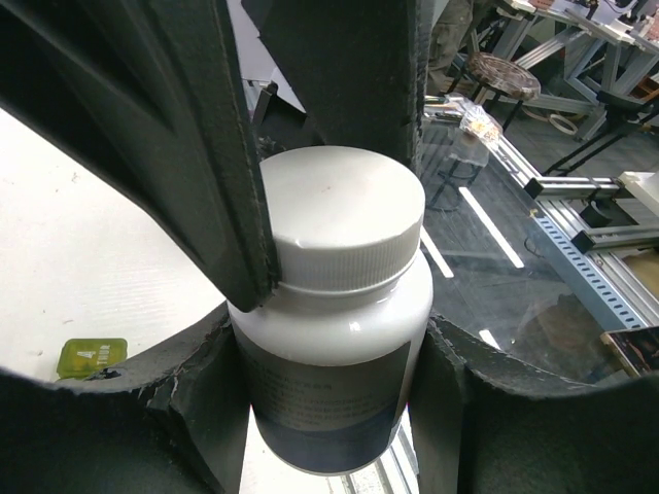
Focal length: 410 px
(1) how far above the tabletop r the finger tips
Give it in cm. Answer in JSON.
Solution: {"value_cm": 20.4}
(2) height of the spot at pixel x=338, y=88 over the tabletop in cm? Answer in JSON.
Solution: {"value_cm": 27.6}
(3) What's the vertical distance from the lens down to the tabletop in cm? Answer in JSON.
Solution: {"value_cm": 32.0}
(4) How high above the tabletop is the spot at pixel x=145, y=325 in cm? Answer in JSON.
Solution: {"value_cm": 0.0}
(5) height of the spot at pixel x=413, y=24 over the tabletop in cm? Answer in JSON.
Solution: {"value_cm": 29.7}
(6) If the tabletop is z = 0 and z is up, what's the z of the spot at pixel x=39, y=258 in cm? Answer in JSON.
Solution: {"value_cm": 0.0}
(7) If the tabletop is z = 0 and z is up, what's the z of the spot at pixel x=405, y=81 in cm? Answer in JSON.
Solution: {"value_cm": 28.7}
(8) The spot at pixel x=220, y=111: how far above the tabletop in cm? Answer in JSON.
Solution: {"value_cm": 28.9}
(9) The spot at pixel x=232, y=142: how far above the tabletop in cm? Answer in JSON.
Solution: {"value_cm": 28.5}
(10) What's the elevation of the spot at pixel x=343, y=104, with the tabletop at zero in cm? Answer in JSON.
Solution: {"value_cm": 27.3}
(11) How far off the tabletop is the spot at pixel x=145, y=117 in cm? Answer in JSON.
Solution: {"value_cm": 28.4}
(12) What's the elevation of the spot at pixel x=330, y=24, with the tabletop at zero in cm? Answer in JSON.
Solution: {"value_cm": 28.9}
